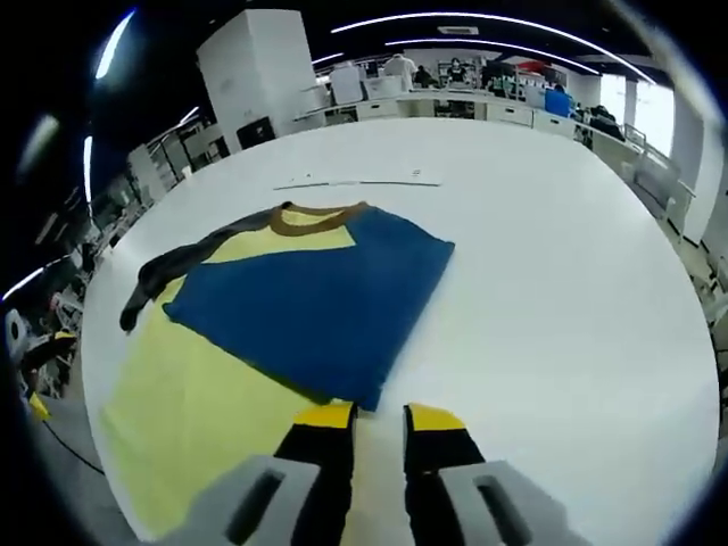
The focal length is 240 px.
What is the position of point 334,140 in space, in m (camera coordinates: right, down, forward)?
(-0.106, -0.406, 0.546)

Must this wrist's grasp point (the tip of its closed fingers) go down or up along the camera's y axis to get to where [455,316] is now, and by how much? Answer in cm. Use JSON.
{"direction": "up", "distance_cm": 3.8}

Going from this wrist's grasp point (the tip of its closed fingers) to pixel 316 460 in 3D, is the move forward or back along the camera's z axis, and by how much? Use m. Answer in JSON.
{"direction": "back", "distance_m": 0.066}

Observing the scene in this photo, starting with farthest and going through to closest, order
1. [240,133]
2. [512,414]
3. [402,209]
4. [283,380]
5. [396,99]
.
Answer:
1. [240,133]
2. [396,99]
3. [402,209]
4. [283,380]
5. [512,414]

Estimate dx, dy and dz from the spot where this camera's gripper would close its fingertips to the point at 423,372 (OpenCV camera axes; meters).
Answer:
(0.019, -0.006, 0.012)

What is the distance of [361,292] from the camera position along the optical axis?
176 mm

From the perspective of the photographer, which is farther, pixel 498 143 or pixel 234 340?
pixel 498 143

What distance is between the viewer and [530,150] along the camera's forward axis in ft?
1.193

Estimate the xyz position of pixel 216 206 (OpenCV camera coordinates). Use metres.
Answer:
(-0.347, -0.187, 0.420)

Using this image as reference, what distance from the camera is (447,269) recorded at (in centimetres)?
19.0

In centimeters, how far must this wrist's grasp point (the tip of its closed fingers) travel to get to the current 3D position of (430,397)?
2.3

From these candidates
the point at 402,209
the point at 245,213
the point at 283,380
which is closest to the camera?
the point at 283,380

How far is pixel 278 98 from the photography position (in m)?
1.790

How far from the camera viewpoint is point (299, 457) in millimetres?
62

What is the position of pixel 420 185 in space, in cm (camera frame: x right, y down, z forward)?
(6.1, -14.0, 29.2)

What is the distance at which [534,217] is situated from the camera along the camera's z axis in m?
0.218

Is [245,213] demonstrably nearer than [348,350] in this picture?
No

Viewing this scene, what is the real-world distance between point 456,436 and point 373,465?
60 mm

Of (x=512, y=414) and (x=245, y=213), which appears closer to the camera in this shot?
(x=512, y=414)

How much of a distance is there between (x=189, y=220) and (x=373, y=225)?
48.8 centimetres

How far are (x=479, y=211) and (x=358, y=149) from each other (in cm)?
33.3

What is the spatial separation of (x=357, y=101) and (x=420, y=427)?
2.436 m

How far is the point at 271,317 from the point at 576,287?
0.254 m

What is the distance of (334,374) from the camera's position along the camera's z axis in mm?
135

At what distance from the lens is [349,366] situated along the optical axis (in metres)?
0.137

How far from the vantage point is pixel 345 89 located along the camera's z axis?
5.342ft

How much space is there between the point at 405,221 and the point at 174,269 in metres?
0.330
